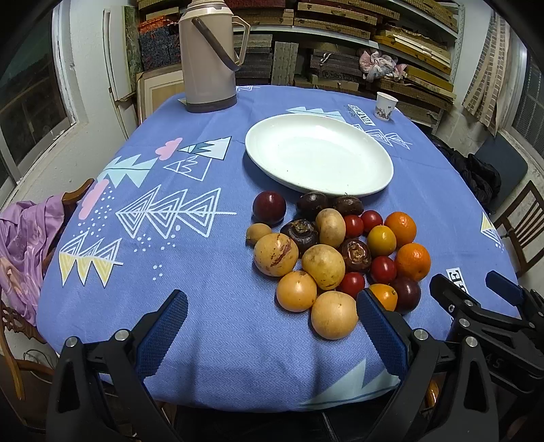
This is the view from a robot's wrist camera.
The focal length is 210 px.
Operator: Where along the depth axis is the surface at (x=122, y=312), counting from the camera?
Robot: 17.6 centimetres
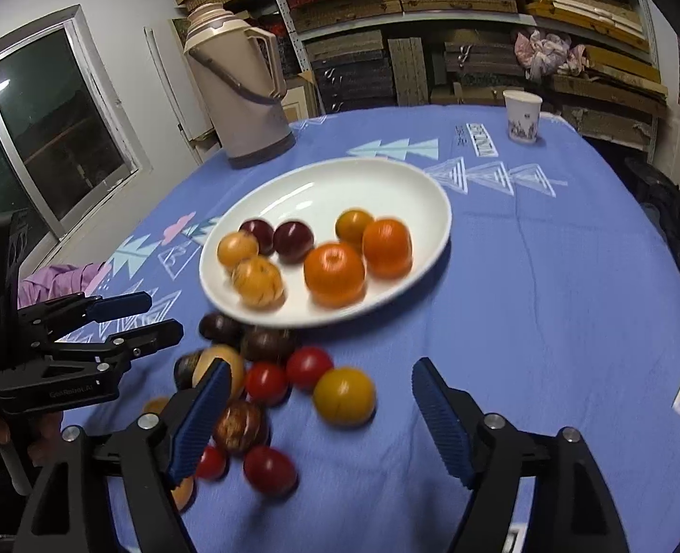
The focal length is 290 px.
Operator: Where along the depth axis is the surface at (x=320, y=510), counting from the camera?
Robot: 13.1 centimetres
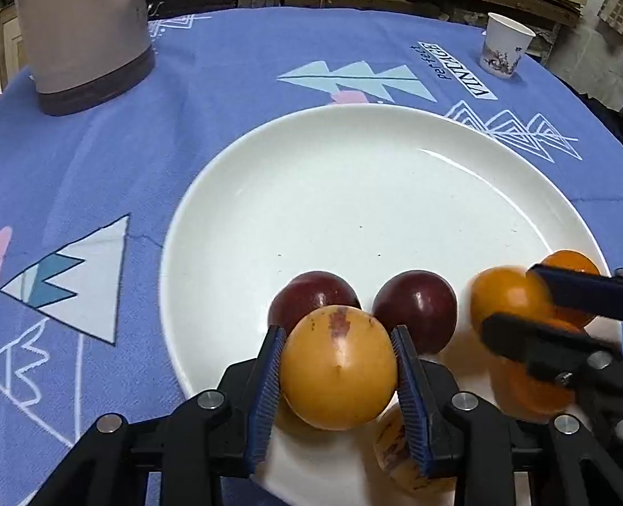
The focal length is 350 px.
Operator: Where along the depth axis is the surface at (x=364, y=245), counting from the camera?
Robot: 19.8 centimetres
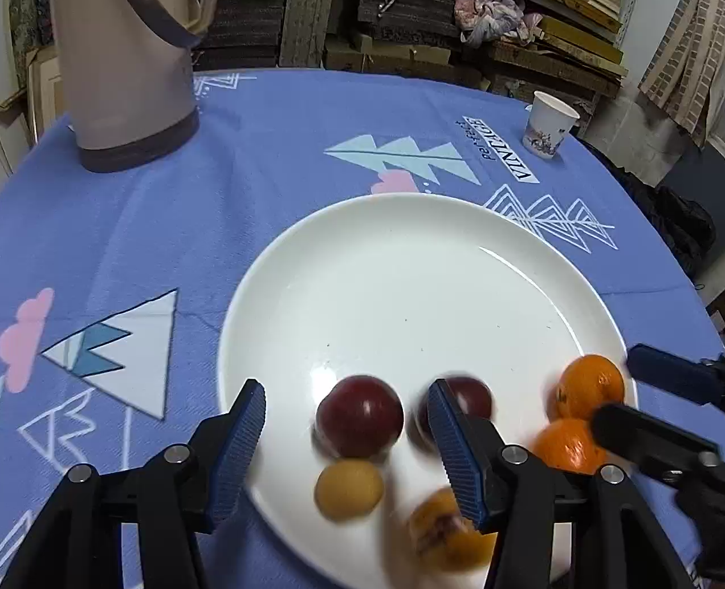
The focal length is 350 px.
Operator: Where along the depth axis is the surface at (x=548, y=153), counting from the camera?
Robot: 43.0 centimetres
